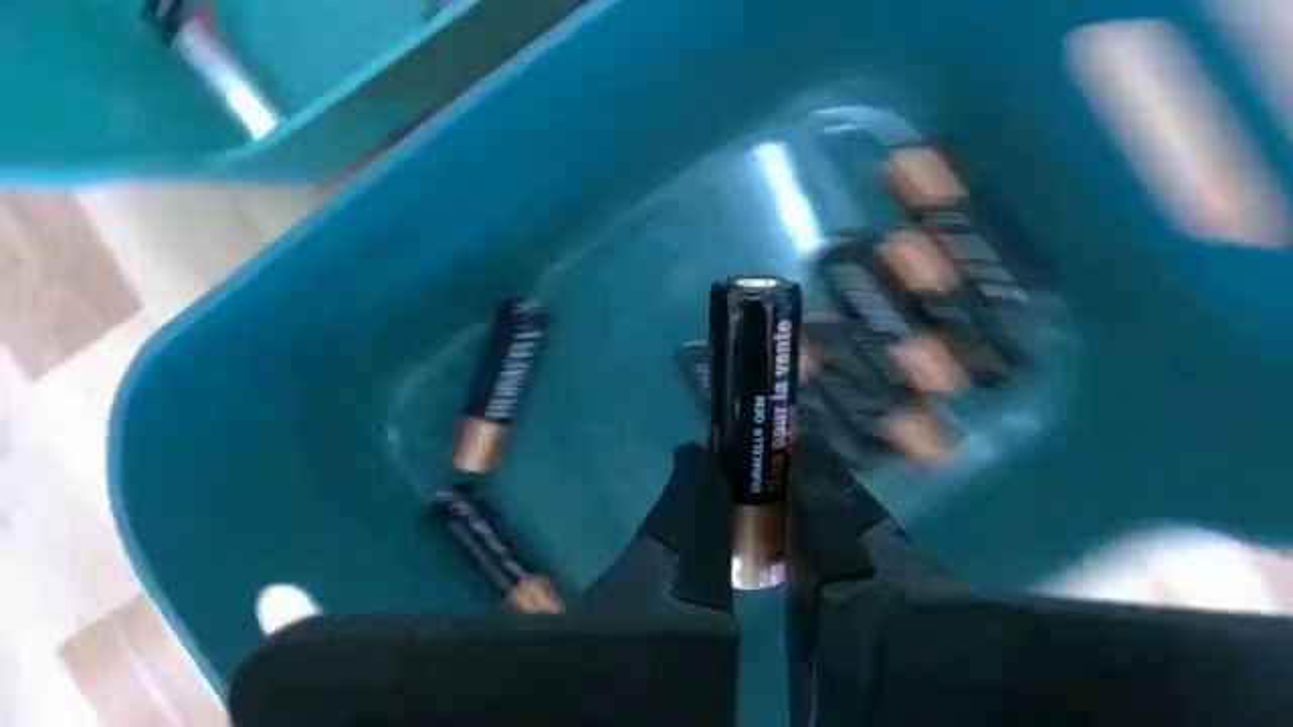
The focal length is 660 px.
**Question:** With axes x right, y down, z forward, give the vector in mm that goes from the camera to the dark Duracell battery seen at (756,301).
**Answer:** (14, -10, 90)

